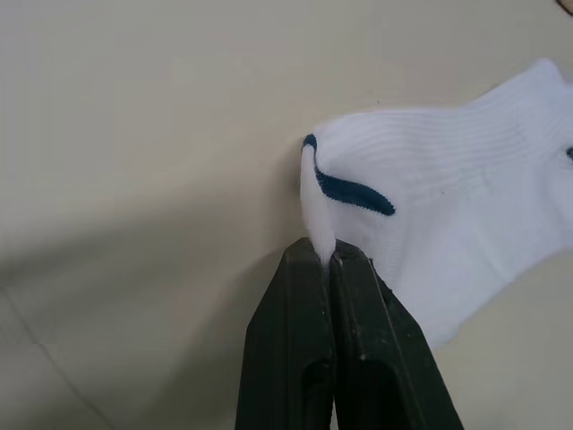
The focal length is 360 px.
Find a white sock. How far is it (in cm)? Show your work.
Location: (454, 197)
Edges: (426, 109), (482, 304)
Span in pixels = √((482 - 426)² + (304 - 109)²) = 203 px
True span ≈ 7.4 cm
Depth = focal length × true span / span in pixels = 360 × 7.4 / 203 = 13.1 cm
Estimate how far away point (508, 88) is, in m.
0.17
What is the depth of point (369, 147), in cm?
11.1
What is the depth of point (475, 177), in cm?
13.7
